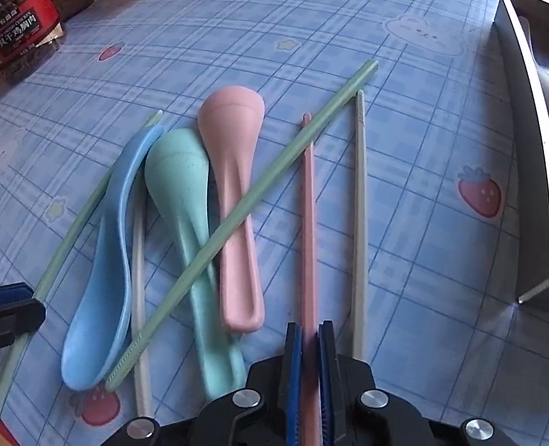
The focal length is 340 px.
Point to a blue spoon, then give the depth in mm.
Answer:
[104, 276], 142 mm

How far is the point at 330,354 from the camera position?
0.099 meters

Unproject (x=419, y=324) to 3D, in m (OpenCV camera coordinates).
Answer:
(0.057, 0.040, 0.123)

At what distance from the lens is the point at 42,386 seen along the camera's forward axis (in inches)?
5.17

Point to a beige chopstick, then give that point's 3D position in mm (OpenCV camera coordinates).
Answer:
(357,220), at (36, -1, 145)

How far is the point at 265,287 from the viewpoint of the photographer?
14.1 centimetres

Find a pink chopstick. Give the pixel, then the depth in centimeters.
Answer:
(308, 231), 14.7 centimeters

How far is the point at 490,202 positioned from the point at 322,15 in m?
0.202

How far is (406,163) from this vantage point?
0.161m

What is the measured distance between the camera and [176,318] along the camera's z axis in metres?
0.140

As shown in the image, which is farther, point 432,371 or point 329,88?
point 329,88

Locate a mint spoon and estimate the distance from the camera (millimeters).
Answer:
(185, 187), 153 millimeters

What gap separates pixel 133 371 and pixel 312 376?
7.9cm

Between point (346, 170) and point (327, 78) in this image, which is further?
point (327, 78)

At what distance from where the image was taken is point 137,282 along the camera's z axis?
14.6 centimetres

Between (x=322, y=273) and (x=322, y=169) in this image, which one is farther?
(x=322, y=169)

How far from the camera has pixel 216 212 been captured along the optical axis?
0.160 metres

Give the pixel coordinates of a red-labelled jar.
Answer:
[15, 25]

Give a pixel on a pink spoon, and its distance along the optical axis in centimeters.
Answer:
(235, 187), 15.8 centimeters

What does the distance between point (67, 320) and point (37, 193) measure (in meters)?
0.103

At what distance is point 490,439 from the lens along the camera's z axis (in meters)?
0.054

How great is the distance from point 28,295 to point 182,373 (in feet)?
0.340

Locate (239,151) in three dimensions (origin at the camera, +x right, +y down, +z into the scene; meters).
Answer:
(-0.017, -0.034, 0.161)
